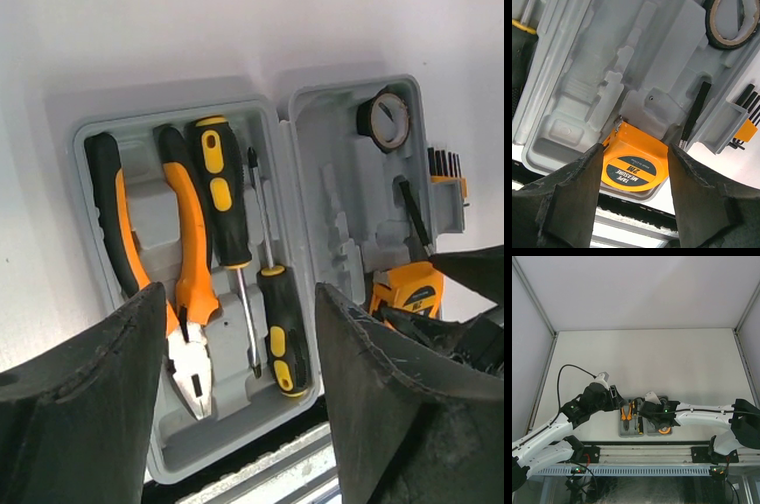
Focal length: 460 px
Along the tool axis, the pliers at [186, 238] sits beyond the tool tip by 0.074 metres.
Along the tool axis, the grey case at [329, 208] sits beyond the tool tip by 0.131 metres.
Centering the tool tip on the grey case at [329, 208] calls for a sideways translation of 0.060 metres to the right.
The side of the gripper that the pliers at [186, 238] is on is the left.
